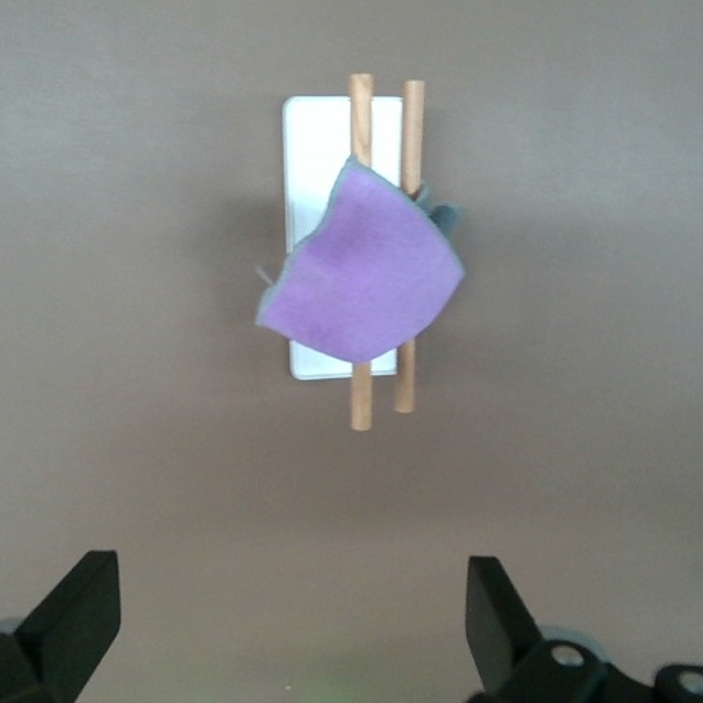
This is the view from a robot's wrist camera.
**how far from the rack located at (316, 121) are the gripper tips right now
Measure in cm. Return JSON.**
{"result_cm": 41.2}

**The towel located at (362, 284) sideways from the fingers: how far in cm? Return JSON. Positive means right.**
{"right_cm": 3.0}

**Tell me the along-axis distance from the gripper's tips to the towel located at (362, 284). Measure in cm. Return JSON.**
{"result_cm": 24.2}

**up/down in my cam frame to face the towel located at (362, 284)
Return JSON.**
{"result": "up"}

